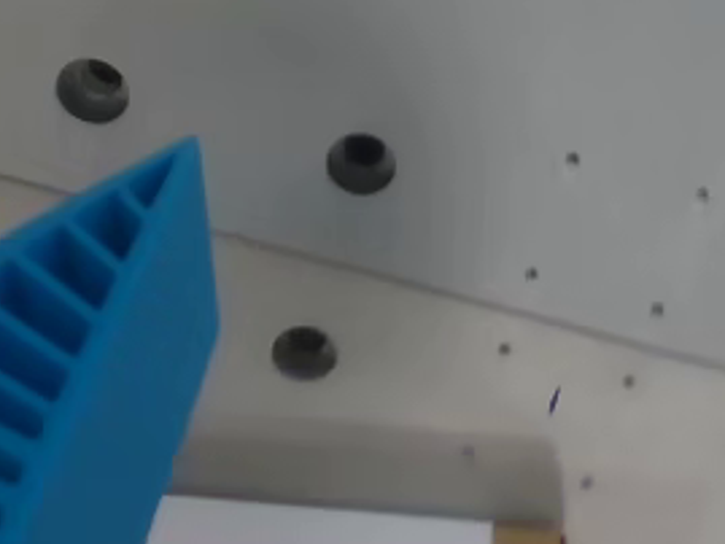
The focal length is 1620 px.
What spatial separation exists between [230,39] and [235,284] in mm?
71

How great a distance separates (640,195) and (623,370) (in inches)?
2.15

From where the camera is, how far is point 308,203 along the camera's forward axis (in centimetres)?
43.4

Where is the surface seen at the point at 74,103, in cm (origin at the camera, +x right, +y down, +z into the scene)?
(-7.4, -4.4, 42.8)

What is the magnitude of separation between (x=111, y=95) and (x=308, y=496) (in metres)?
0.133

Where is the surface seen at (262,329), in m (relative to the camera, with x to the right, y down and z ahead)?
(-0.027, 0.016, 0.455)

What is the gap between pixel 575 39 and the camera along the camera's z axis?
1.326ft

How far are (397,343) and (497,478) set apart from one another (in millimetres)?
53

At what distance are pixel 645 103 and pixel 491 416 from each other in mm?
104

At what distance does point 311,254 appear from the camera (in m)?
0.442

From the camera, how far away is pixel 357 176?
1.408ft

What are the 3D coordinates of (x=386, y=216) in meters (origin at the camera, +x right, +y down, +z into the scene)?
(0.006, -0.015, 0.434)

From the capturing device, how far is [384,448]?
0.471 metres

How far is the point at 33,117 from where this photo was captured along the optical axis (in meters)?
0.428

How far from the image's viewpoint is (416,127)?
420 mm

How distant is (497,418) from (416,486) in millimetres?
33

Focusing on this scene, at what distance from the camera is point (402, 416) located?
46.4 centimetres

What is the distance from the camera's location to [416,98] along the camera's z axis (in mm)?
417
